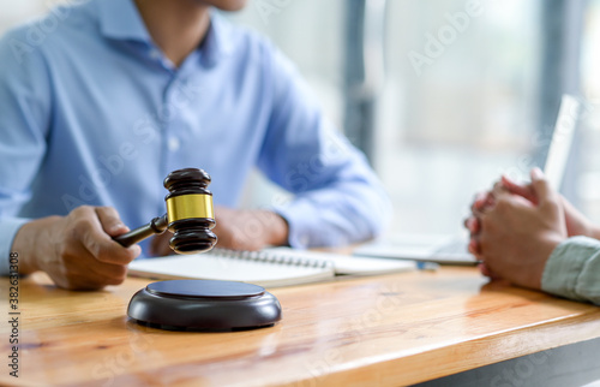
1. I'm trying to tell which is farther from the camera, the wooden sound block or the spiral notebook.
The spiral notebook, by depth.
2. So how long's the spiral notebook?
close to 27.1 centimeters
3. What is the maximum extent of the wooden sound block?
Around 10.8 centimeters long.
